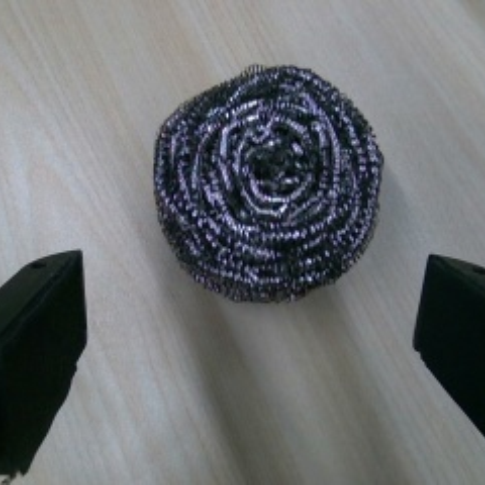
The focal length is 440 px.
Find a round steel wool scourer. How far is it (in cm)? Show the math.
Location: (269, 160)
Edge pixels: (169, 238), (373, 132)
Size in pixels = sqrt((373 - 169)^2 + (238 - 132)^2) = 230 px
Real size: about 5.6 cm
Depth = focal length * real size / size in pixels = 440 * 5.6 / 230 = 10.7 cm
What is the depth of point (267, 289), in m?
0.10
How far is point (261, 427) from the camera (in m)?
0.13
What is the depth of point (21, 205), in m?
0.15
